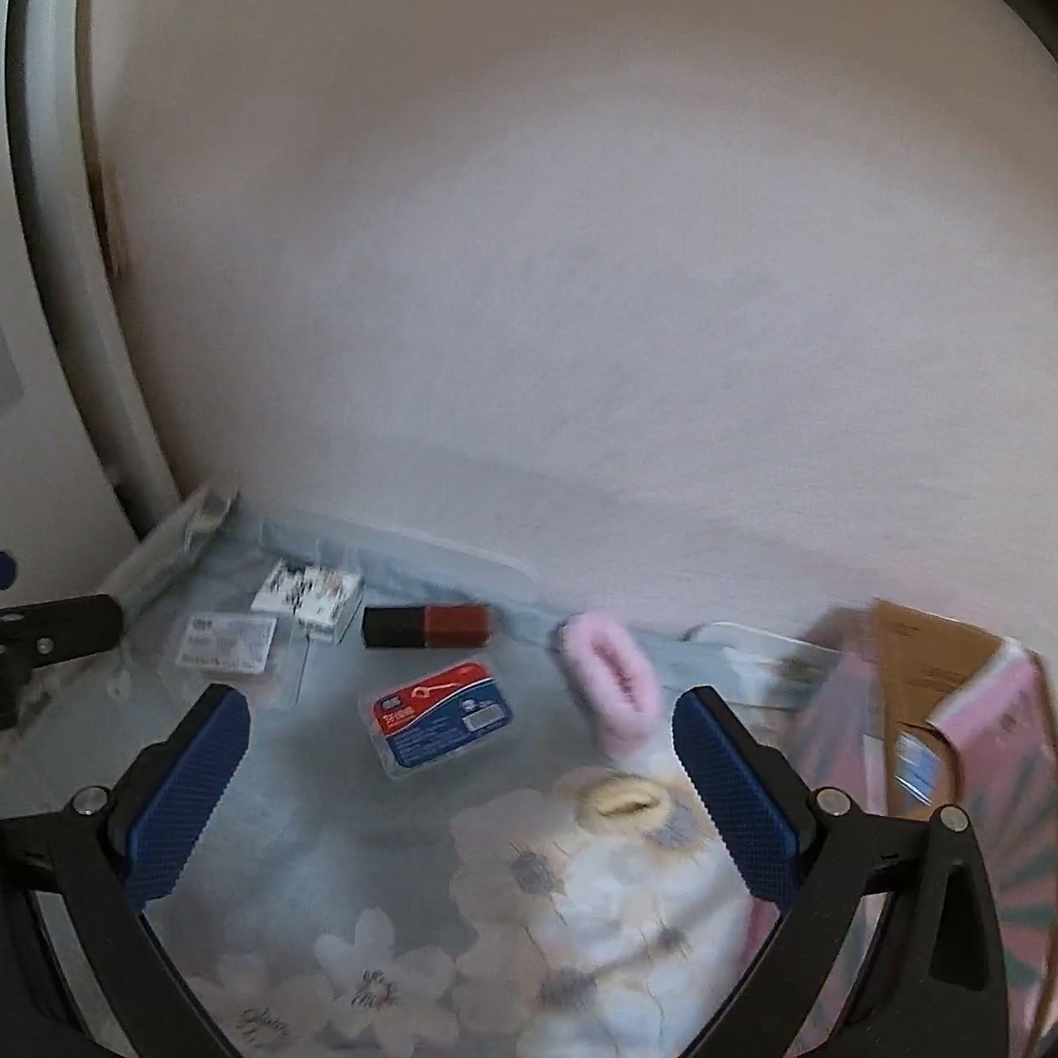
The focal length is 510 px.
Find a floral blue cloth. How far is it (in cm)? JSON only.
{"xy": [306, 876], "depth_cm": 19.9}
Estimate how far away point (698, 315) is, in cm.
17.2
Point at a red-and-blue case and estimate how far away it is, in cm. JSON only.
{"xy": [441, 716], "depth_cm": 25.7}
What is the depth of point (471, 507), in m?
0.285
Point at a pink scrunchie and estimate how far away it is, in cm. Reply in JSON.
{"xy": [610, 675], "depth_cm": 24.5}
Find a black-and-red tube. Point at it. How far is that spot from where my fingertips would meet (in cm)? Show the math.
Where the fingertips would meet: at (460, 677), depth ≈ 12.9 cm
Black-and-red tube: at (426, 628), depth ≈ 29.4 cm
Forward = object depth − fingertip depth = 29.4 − 12.9 = 16.5 cm
Right of the fingertips ≈ -1.8 cm
Down from the fingertips ≈ 1.7 cm
Distance = √(forward² + right² + down²) = √(16.5² + (-1.8)² + 1.7²) = 16.7 cm
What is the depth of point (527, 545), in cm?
28.6
